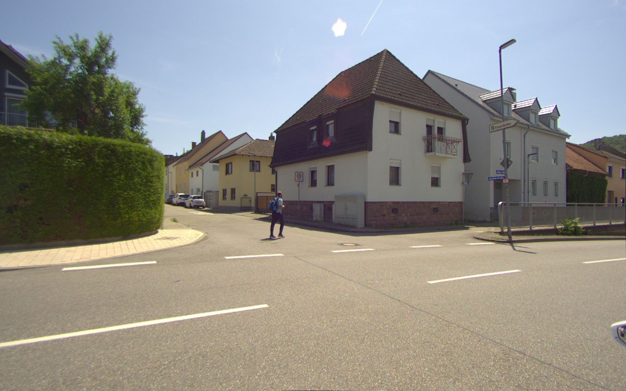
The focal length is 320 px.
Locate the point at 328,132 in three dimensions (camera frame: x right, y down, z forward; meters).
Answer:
(0.81, -4.00, 20.50)

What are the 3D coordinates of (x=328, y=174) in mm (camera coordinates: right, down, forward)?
(863, -1489, 20840)

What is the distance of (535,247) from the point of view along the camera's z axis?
36.5ft

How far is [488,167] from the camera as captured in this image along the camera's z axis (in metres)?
24.1

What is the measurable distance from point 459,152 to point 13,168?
22438mm

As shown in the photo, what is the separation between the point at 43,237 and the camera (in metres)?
7.92

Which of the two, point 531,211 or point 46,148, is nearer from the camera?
point 46,148

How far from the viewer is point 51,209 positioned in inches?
314

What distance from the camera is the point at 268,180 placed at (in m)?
34.2

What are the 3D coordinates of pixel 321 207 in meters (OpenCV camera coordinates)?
(0.41, 0.59, 20.47)

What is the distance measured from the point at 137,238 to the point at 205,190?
3516 cm

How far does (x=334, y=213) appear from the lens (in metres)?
18.6

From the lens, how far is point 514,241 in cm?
1291

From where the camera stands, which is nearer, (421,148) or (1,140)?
(1,140)

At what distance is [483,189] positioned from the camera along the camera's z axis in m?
24.3

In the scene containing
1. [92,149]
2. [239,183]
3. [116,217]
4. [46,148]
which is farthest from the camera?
[239,183]

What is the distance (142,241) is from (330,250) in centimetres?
561

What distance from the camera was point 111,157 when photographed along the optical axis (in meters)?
9.33

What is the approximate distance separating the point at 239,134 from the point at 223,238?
3746 centimetres

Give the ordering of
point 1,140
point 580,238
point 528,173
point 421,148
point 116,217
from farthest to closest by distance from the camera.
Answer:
point 528,173, point 421,148, point 580,238, point 116,217, point 1,140

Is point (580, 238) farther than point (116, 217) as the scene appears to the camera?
Yes

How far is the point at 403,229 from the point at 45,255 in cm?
1460

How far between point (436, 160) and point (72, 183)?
61.6 feet
